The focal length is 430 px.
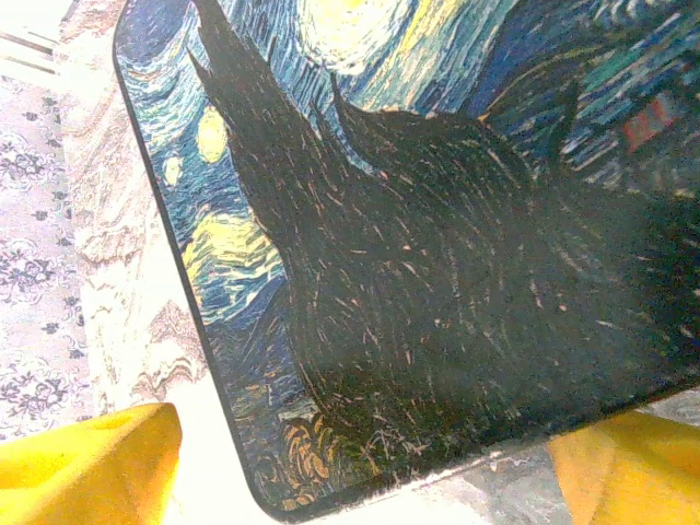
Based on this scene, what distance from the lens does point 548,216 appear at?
0.06 meters

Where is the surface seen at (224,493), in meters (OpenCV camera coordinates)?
(-0.077, 0.136, 0.251)

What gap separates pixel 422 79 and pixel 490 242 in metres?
0.03

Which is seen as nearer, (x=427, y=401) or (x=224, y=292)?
(x=427, y=401)

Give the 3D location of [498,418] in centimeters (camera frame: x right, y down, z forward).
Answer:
(2.3, 2.5, 6.8)

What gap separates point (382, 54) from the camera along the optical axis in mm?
83

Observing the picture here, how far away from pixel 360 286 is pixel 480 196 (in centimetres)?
2.9

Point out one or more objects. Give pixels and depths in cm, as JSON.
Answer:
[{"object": "painted tin", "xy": [438, 273], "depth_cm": 7.5}]

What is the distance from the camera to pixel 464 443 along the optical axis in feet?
0.24

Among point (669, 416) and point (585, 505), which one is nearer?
point (585, 505)

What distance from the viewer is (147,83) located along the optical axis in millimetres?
141

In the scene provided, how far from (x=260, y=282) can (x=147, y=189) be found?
0.25m

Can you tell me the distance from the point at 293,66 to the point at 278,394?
3.00 inches

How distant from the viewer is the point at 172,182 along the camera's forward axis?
0.428 ft

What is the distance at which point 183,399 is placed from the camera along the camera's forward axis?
0.917 feet

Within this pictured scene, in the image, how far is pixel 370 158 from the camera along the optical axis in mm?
85

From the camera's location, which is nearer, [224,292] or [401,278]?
[401,278]

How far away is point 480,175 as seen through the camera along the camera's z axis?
0.07 m
